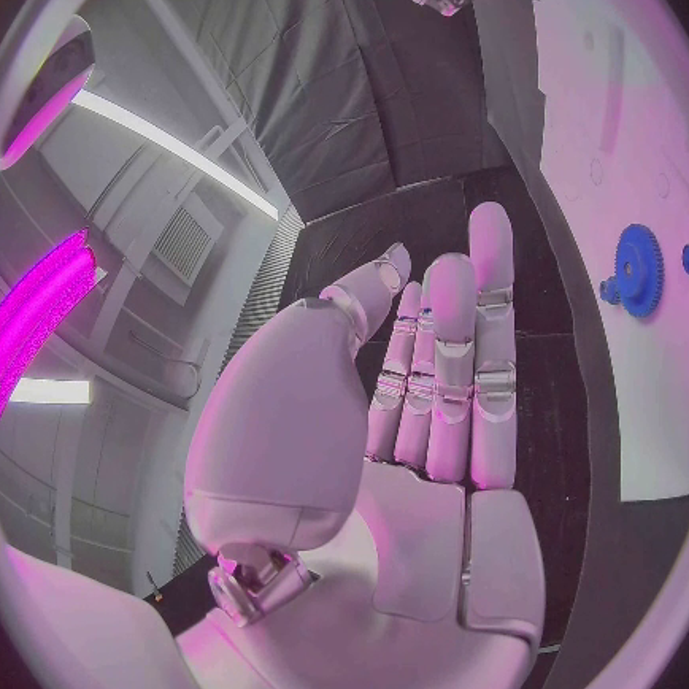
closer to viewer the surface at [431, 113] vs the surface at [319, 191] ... The surface at [431, 113]
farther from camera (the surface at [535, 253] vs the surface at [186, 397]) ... The surface at [186, 397]
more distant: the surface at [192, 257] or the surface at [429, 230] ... The surface at [192, 257]
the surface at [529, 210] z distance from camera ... 66.1 centimeters
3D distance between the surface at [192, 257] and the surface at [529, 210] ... 228.0 centimeters
